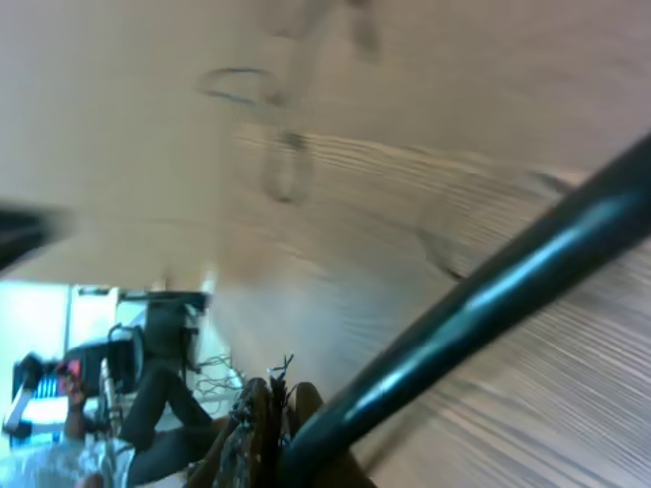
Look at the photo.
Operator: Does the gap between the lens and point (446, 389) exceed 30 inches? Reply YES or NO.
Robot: NO.
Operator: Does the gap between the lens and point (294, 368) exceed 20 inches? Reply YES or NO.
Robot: YES.
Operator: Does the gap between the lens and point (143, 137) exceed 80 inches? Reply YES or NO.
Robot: NO.
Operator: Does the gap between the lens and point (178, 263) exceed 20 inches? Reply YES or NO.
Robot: YES.
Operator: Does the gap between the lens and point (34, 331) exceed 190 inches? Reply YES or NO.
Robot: NO.
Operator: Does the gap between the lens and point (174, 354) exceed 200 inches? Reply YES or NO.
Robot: NO.
